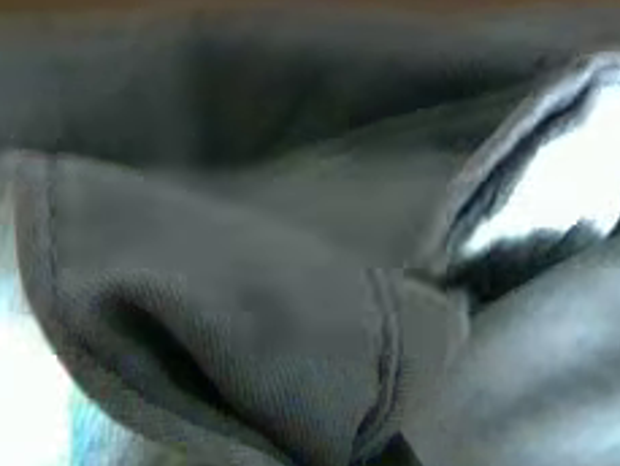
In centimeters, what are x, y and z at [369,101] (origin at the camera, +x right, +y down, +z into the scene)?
(1.4, -3.1, 20.3)

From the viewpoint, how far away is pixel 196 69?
18.3 centimetres

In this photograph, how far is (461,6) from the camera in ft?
0.70

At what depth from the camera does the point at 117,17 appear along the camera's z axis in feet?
0.58

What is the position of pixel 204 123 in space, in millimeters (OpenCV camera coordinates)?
(-22, -23, 185)

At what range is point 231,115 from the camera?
7.40 inches

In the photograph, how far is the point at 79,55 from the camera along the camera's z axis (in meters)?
0.17

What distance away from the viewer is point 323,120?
0.650ft

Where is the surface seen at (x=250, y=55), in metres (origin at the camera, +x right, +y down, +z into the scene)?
(-0.013, -0.039, 0.189)

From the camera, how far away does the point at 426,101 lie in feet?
0.69

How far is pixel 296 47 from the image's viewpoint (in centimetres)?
19.3

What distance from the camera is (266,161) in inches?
7.55
